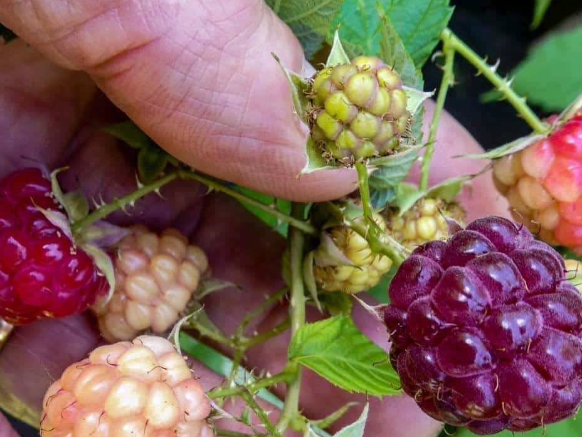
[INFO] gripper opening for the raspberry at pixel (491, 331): 1.8 centimetres
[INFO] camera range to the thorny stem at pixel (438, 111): 11.4 centimetres
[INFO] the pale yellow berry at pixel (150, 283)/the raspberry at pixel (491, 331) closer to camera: the raspberry
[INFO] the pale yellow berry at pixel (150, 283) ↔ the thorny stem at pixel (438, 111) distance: 3.2 centimetres
